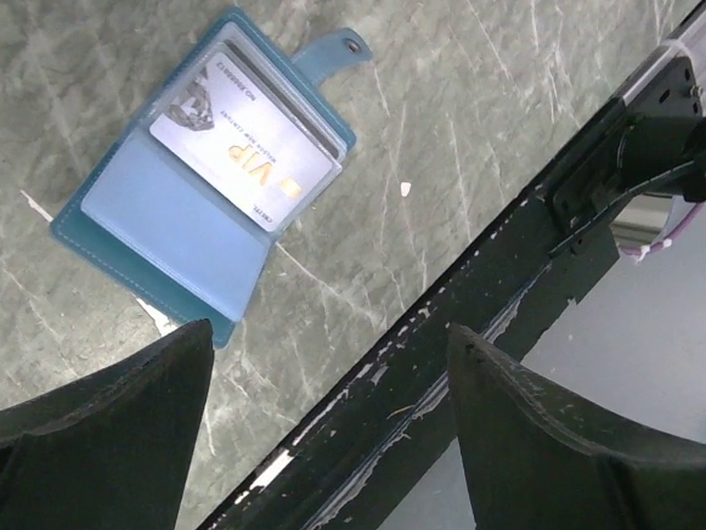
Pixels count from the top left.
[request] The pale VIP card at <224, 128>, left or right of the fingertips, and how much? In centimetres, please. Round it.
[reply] 6 centimetres to the left.
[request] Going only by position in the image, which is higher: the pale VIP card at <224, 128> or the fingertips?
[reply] The pale VIP card at <224, 128>.
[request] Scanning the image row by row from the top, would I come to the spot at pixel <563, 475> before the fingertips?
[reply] No.
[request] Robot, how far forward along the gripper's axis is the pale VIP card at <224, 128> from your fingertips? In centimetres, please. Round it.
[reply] About 15 centimetres.
